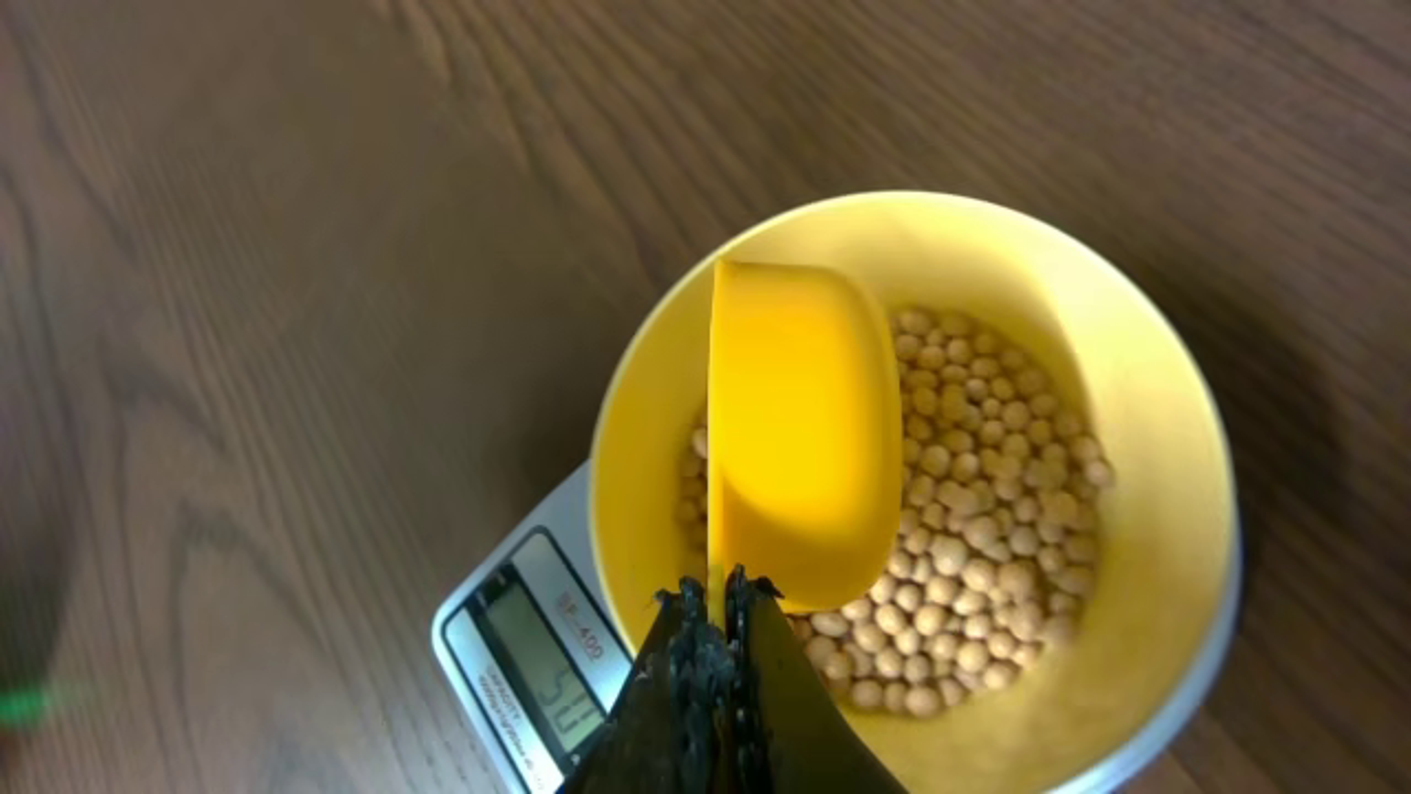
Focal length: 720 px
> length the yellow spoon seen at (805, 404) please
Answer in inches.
2.1
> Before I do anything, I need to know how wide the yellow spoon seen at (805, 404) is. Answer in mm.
30
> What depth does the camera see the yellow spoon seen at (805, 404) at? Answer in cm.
10.3
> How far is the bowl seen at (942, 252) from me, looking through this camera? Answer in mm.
151
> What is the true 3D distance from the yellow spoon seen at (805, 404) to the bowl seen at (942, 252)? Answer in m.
0.068
